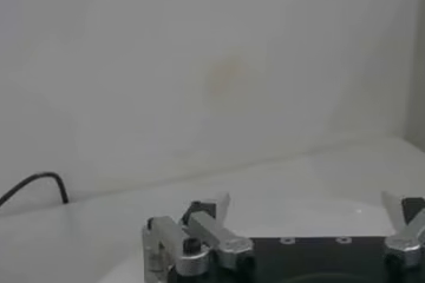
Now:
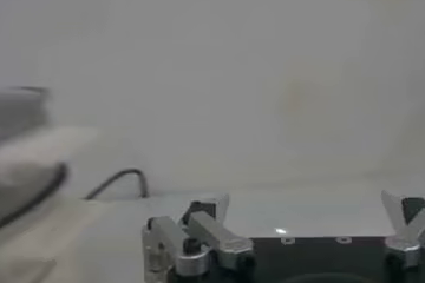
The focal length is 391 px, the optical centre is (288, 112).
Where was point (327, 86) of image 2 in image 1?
[254, 62]
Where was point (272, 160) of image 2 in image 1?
[203, 147]
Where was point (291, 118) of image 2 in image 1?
[219, 100]
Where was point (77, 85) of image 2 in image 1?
out of view
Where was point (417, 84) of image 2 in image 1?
[346, 53]
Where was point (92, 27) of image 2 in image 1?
out of view
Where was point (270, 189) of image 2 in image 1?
[204, 176]
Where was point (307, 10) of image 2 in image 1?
out of view
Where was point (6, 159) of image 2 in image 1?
out of view
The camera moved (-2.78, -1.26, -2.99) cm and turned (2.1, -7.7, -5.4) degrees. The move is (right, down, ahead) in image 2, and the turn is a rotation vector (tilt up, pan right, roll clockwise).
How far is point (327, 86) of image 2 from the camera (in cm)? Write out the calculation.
Same point in image 1: (254, 62)
Lens distortion: small
With the camera's turn undone = (254, 62) rotated by (-2.1, 7.7, 5.4) degrees = (311, 76)
Disparity in x = 311 - 327 = -16 px
Pixels from centre = 311 - 288 = 23 px
Depth = (focal length · move right - pixels from centre · move ahead) / disparity = (391 · (-2.78) - 23 · (-2.99)) / (-16) = (-1086.98 - (-68.77)) / (-16) = -1018.21 / (-16) = 63.6 cm
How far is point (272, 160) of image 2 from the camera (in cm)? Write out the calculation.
Same point in image 1: (203, 147)
Lens distortion: small
With the camera's turn undone = (203, 147) rotated by (-2.1, 7.7, 5.4) degrees = (253, 155)
Disparity in x = 253 - 272 = -19 px
Pixels from centre = 253 - 288 = -35 px
Depth = (focal length · move right - pixels from centre · move ahead) / disparity = (391 · (-2.78) - (-35) · (-2.99)) / (-19) = (-1086.98 - 104.65) / (-19) = -1191.63 / (-19) = 62.7 cm
